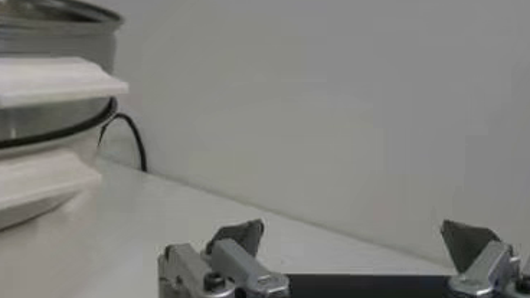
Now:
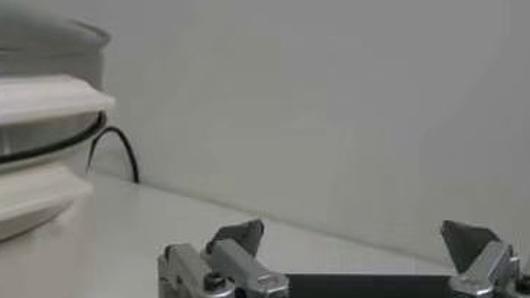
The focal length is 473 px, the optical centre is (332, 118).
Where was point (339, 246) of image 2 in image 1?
[349, 245]
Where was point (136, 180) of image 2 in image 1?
[144, 169]
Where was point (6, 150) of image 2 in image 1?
[12, 134]
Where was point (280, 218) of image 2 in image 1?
[288, 213]
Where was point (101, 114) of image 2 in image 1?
[112, 100]
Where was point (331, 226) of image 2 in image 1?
[342, 224]
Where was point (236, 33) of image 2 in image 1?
[252, 22]
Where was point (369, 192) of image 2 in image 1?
[382, 190]
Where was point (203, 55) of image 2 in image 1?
[217, 43]
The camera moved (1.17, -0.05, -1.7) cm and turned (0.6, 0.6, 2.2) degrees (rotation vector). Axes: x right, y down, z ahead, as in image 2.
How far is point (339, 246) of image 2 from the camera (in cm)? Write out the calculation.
Match in image 1: (349, 245)
Lens distortion: small
With the camera's turn undone = (349, 245) rotated by (-0.6, -0.6, -2.2) degrees = (349, 250)
Disparity in x = 349 - 339 = 10 px
Pixels from centre = 349 - 332 = 17 px
Depth = (focal length × move right - pixels from centre × move ahead) / disparity = (473 × 1.17 - 17 × (-1.7)) / 10 = (553.41 - (-28.9)) / 10 = 582.31 / 10 = 58.2 cm
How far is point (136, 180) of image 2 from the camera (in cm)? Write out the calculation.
Match in image 1: (144, 169)
Lens distortion: small
With the camera's turn undone = (144, 169) rotated by (-0.6, -0.6, -2.2) degrees = (140, 182)
Disparity in x = 140 - 136 = 4 px, too small to triangulate
Depth ≈ 65.7 cm
